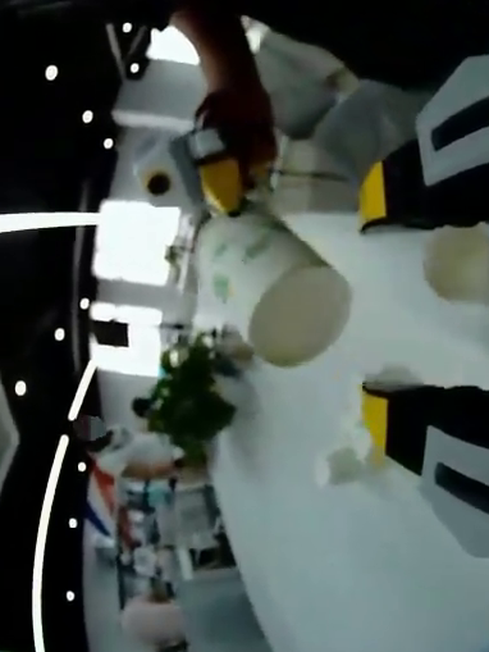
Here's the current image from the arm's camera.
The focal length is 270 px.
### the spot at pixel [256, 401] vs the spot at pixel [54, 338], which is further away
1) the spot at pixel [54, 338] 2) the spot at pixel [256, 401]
1

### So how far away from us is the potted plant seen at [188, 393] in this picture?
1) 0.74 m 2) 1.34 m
1

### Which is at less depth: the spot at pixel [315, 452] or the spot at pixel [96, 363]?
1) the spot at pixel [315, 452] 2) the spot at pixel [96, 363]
1

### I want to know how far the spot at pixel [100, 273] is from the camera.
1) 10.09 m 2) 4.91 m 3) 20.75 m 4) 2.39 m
2

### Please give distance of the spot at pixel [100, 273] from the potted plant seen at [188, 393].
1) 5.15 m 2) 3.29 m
1

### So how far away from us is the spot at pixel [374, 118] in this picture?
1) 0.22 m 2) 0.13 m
1

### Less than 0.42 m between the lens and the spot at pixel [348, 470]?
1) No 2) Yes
2

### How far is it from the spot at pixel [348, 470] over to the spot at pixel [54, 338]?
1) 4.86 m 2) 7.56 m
1

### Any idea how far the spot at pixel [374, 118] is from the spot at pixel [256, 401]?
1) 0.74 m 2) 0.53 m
1

